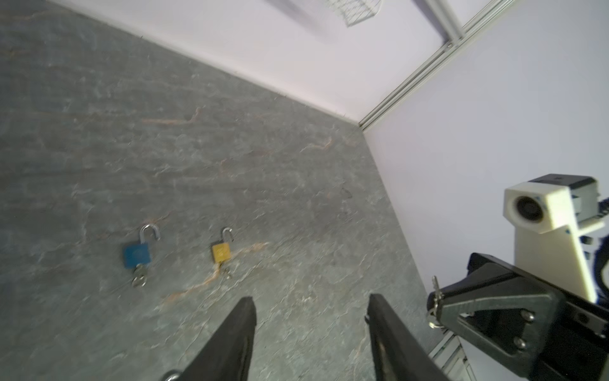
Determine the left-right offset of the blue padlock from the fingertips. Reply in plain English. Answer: Roughly 21.4 centimetres left for the blue padlock.
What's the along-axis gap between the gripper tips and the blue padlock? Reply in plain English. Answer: About 14.7 centimetres, forward only.
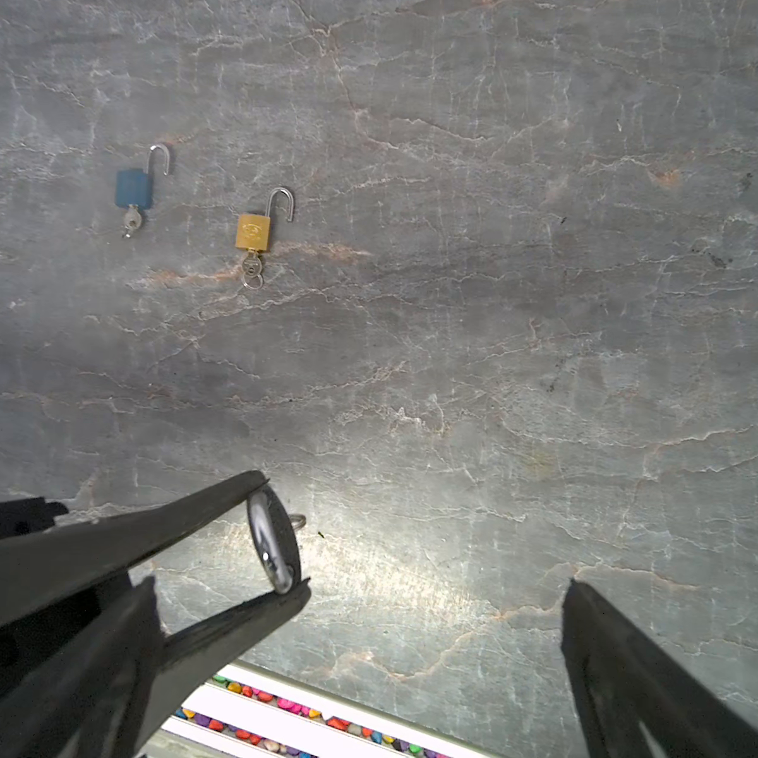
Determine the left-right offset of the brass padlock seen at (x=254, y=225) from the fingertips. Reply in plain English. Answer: Roughly 7.6 centimetres left for the brass padlock seen at (x=254, y=225).
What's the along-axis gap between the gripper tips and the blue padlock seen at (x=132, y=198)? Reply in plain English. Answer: About 29.1 centimetres, forward only.
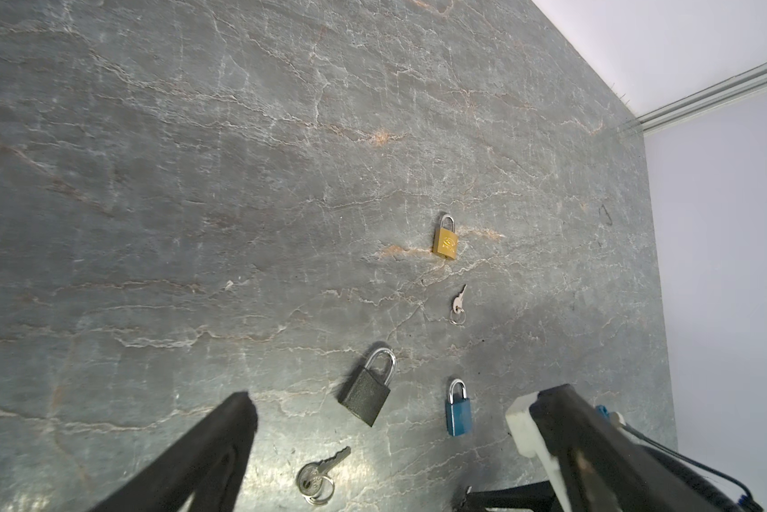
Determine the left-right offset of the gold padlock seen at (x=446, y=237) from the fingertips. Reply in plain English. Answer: Roughly 5.2 centimetres right for the gold padlock seen at (x=446, y=237).
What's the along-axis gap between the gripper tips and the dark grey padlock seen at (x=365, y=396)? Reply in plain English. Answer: About 9.0 centimetres, forward only.
